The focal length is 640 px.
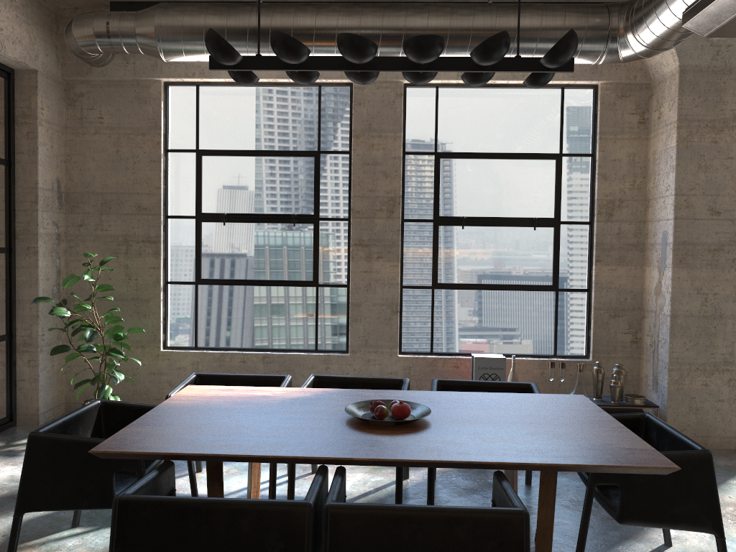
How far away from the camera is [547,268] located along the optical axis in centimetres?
594

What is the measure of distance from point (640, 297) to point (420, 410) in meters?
3.44

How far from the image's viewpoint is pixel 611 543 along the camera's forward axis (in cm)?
354

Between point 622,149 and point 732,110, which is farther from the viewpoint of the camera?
point 622,149

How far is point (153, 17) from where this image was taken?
17.0ft

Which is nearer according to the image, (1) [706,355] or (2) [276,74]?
(1) [706,355]

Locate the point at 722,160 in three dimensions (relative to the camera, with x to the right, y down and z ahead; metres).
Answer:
(2.90, -0.94, 5.21)

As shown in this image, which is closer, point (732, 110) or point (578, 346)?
point (732, 110)

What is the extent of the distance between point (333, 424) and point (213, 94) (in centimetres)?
399

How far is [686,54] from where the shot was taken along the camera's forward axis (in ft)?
16.9

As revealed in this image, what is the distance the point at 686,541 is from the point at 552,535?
1264 millimetres

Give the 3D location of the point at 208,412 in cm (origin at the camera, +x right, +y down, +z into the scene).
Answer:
(-82, 70, 328)

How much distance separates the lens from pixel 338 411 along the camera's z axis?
3.34m

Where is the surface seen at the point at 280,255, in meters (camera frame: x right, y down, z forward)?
(-0.83, -0.19, 6.03)

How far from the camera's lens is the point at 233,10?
5.17 meters

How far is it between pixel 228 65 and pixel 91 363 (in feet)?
12.9

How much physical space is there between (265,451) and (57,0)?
16.4ft

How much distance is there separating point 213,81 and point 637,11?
3656 mm

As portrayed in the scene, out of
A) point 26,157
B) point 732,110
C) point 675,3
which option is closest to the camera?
point 675,3

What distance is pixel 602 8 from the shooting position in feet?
16.7

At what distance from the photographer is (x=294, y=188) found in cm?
600

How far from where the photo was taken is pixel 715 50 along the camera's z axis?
16.8 ft

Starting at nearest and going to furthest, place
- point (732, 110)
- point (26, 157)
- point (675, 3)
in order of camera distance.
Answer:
1. point (675, 3)
2. point (732, 110)
3. point (26, 157)
